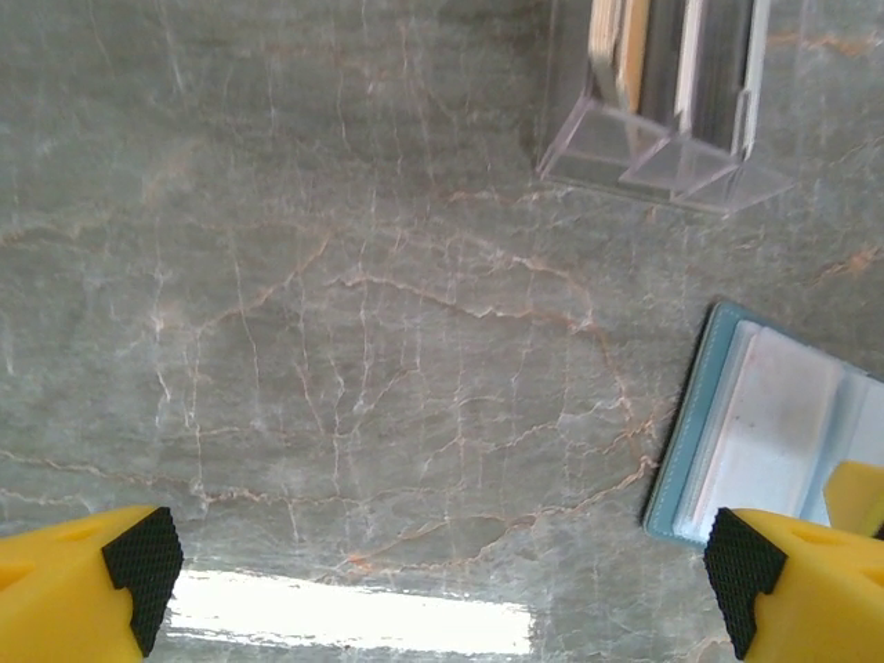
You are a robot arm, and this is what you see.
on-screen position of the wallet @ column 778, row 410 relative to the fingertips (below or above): Above
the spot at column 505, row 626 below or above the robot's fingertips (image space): Below
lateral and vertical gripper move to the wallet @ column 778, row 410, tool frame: Right: 14.7 cm / down: 6.1 cm
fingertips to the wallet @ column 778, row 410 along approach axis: 13.1 cm
